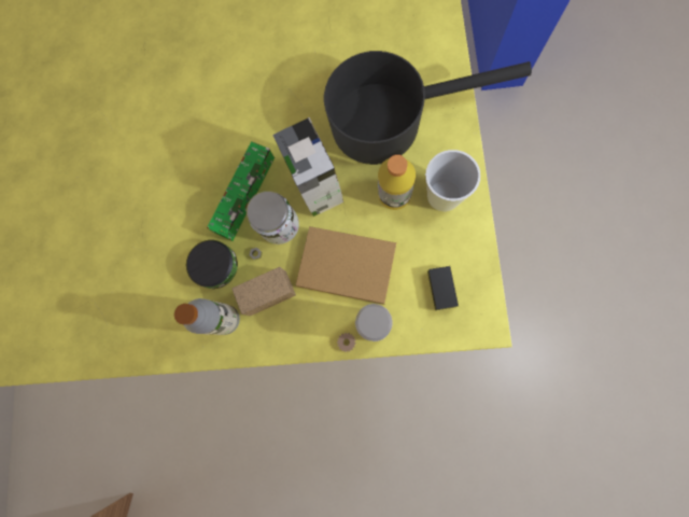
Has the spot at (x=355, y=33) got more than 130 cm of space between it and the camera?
no
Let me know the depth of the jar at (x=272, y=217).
70.7 cm
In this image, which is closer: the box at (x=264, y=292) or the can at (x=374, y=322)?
the can
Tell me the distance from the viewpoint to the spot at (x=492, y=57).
163.6 cm
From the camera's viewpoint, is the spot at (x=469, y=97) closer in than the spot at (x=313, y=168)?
no
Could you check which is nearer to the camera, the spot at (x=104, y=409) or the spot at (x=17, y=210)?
the spot at (x=17, y=210)
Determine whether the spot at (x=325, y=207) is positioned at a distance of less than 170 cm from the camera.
yes
